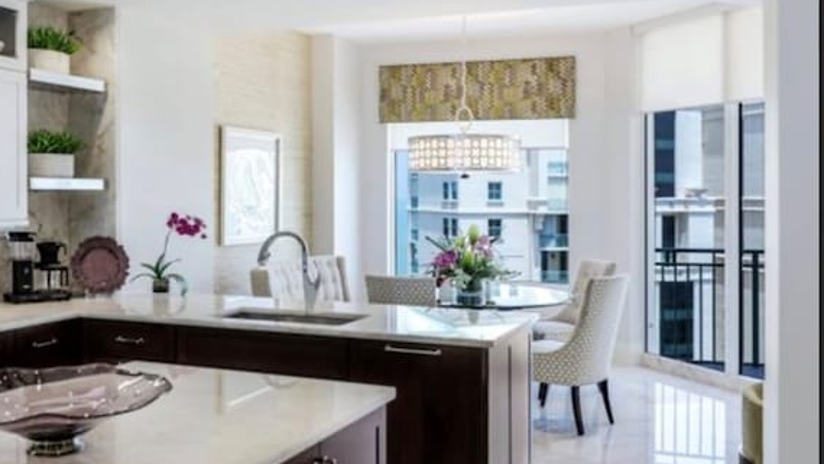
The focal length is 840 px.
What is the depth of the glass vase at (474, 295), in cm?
553.1
